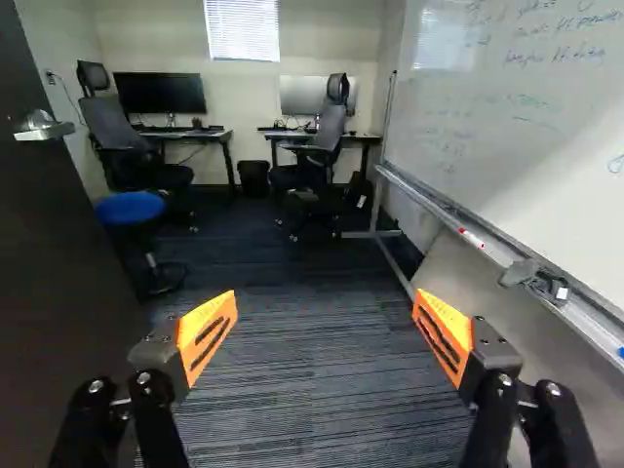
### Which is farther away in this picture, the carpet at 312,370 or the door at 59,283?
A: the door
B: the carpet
B: the carpet

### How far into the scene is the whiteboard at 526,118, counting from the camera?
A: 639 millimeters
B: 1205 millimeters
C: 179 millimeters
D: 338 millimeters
A: 639 millimeters

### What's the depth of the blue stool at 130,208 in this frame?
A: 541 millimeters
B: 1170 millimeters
B: 1170 millimeters

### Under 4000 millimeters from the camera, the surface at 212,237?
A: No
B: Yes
B: Yes

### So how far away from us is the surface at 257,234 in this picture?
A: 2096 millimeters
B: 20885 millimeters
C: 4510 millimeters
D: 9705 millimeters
A: 2096 millimeters

